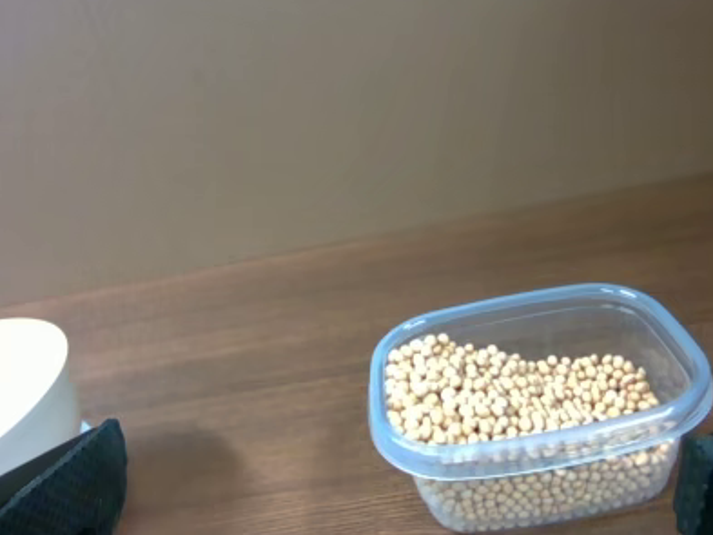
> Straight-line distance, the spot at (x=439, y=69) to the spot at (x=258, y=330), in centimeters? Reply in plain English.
Best guess: 29.7 cm.
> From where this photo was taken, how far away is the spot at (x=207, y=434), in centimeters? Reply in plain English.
Around 41.1 cm.
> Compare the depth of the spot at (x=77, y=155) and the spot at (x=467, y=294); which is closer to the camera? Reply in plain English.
The spot at (x=467, y=294) is the nearer one.
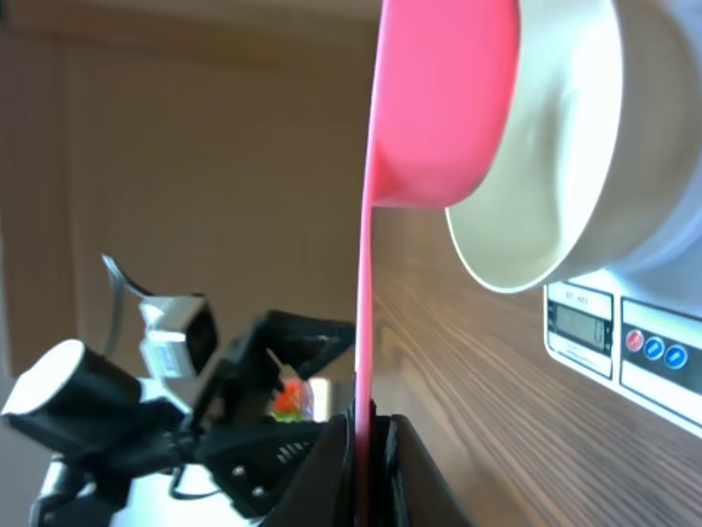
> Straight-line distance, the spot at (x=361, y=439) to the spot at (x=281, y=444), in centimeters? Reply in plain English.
Best guess: 21.7 cm.
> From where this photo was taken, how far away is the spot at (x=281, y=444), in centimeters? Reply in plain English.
Around 28.1 cm.
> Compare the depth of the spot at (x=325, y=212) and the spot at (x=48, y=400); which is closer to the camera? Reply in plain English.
The spot at (x=48, y=400) is the nearer one.
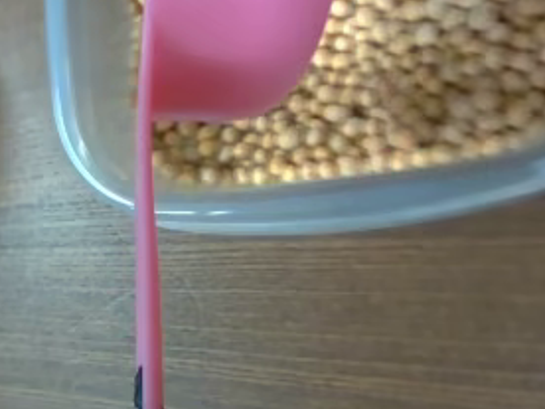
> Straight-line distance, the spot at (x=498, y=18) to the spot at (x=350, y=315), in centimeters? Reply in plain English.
Best guess: 10.8 cm.
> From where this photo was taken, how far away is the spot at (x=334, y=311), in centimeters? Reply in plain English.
Around 24.0 cm.
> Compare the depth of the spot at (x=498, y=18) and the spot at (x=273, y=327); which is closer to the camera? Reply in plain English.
The spot at (x=498, y=18) is the nearer one.
